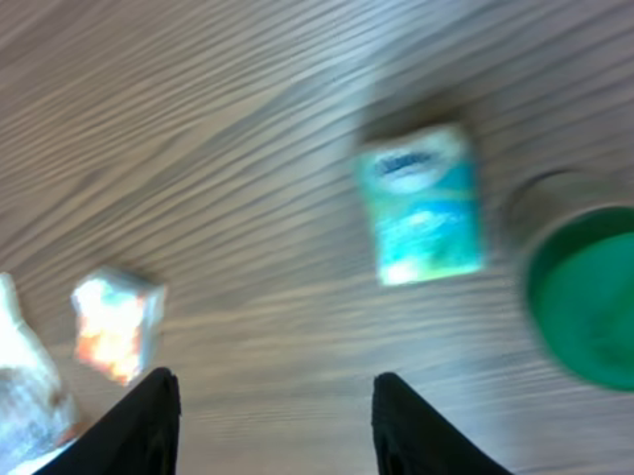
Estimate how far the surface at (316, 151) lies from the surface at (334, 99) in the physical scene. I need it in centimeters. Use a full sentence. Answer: The segment joining the surface at (334, 99) and the surface at (316, 151) has a length of 3.0 centimeters.
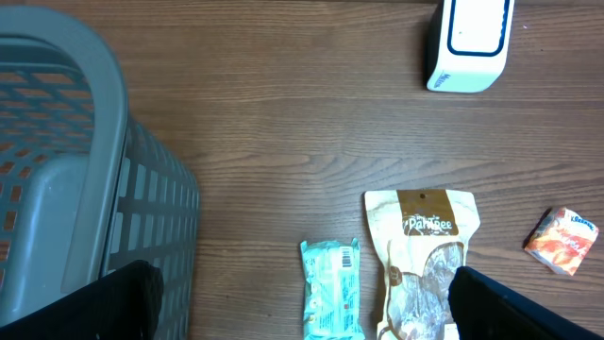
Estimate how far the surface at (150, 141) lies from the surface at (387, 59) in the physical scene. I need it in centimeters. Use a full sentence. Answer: The segment joining the surface at (387, 59) and the surface at (150, 141) has a length of 36.5 centimeters.
